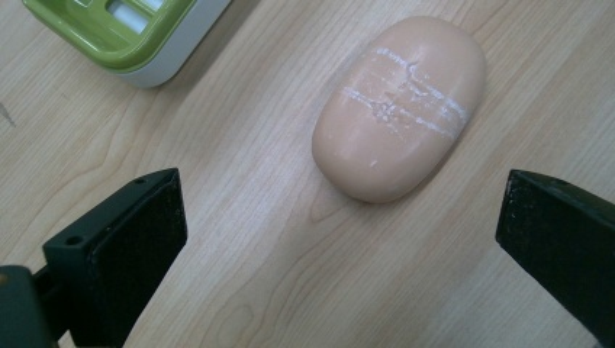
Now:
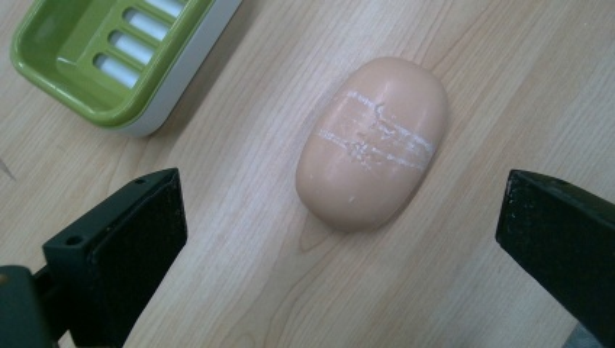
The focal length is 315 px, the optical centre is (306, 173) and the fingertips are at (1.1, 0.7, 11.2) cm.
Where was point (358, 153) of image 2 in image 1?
[384, 114]
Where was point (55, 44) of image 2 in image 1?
out of view
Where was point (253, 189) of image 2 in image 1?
[264, 151]
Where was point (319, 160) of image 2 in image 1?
[341, 119]
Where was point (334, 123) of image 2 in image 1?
[360, 81]
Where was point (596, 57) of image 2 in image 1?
out of view
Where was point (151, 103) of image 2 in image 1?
[162, 49]
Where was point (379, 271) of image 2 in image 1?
[394, 249]
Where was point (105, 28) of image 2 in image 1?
out of view
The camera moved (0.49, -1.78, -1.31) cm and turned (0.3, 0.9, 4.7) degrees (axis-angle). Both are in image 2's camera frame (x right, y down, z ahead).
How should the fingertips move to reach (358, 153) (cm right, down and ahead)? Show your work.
In image 1: (384, 114)
Lens distortion: small
Corrected for the turn = (384, 114) rotated by (-0.3, -0.9, -4.7) degrees = (374, 110)
Shift in y = 110 − 153 = -43 px
Pixels from centre = 110 − 173 = -63 px
Depth = (focal length × move down − pixels from centre × move ahead) / shift = (315 × (-1.78) − (-63) × (-1.31)) / (-43) = (-560.7 − 82.53) / (-43) = -643.23 / (-43) = 15.0 cm
Right of the camera = (x − centre x) × depth / focal length = (358 − 306) × 15.0 / 315 = 2.5 cm
Down from the camera = (y − centre y) × depth / focal length = (153 − 173) × 15.0 / 315 = -1.0 cm
From the fingertips = (right, down, depth) − fingertips = (2.5, -1.0, 15.0) − (1.1, 0.7, 11.2) = (1.4, -1.7, 3.8) cm
If I closed now, would that point be between the fingertips? no
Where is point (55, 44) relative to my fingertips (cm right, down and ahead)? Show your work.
In image 1: out of view, so can't triangulate
Depth by eye ≈ 19.0 cm
Right of the camera ≈ -15.3 cm
Down from the camera ≈ -7.9 cm
From the fingertips = (right, down, depth) − fingertips = (-15.3, -7.9, 19.0) − (1.1, 0.7, 11.2) = (-16.4, -8.6, 7.8) cm
If I closed now, would that point be between the fingertips? no
